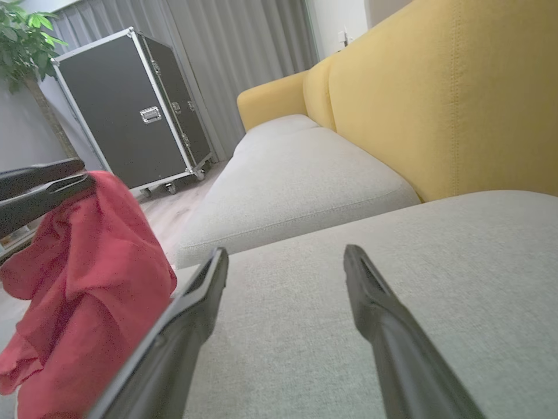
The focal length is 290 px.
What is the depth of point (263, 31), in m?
3.035
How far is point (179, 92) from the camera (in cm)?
275.9
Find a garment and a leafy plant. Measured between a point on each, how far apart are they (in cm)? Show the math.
Garment: pixel (92, 272), depth ≈ 19.8 cm
Leafy plant: pixel (11, 50), depth ≈ 232.3 cm
Gap across the image ≈ 269.9 cm
Depth gap = 232.3 - 19.8 = 212.5 cm
Distance = √(gap across the image² + depth gap²) = √(269.9² + 212.5²) = 343.5 cm
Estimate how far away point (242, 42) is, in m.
3.077
